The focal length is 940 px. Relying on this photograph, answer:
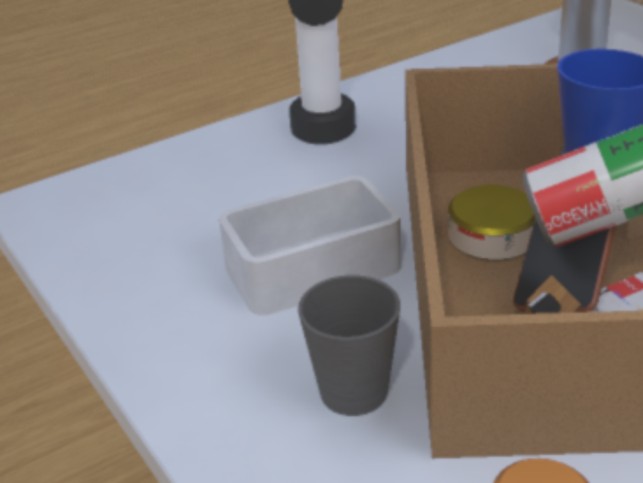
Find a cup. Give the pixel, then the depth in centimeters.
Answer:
[357,359], 67.3 centimeters

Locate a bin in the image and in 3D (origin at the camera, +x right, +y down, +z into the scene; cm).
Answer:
(306,223), at (-1.4, -1.7, 89.4)

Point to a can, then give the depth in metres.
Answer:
(491, 222), 0.848 metres

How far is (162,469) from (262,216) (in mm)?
265

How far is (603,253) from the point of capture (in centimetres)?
72.7

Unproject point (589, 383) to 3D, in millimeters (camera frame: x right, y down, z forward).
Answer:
(180, 95, 632)

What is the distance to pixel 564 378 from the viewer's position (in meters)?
0.630

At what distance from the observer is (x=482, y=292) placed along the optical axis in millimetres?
822

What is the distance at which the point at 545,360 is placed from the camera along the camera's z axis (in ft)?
2.039

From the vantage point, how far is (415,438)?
2.273 feet

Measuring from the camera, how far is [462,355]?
0.621 meters

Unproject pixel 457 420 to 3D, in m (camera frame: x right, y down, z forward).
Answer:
(0.094, 0.123, 0.654)

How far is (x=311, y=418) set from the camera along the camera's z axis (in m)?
0.716

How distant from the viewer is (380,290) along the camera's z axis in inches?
28.00
